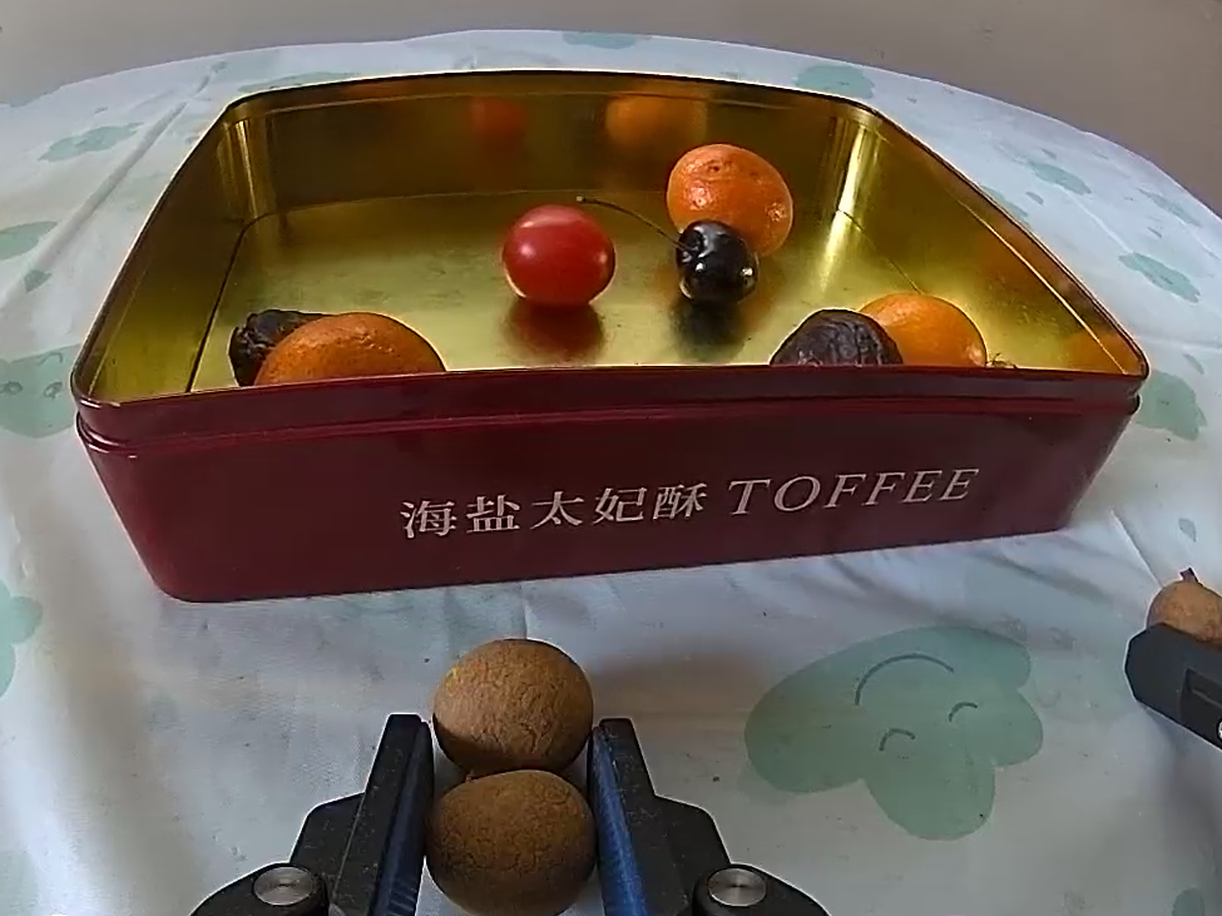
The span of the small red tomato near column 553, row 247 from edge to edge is 3.2 centimeters.
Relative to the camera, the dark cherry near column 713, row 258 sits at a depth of 20.6 centimeters.
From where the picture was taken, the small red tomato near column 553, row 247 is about 20.0 centimeters away.
